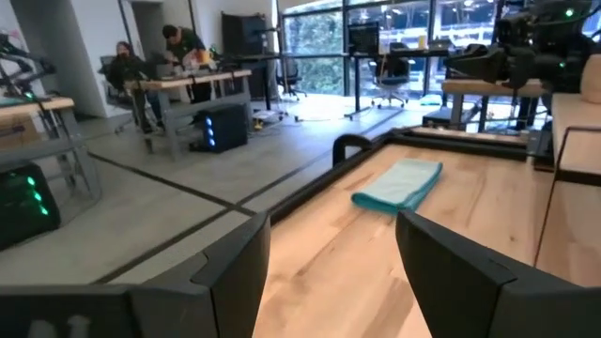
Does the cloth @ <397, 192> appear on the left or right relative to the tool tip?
right
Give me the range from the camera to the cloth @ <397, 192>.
about 51.0 centimetres
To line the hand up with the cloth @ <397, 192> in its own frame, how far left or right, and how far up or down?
14.6 centimetres right and 15.0 centimetres down
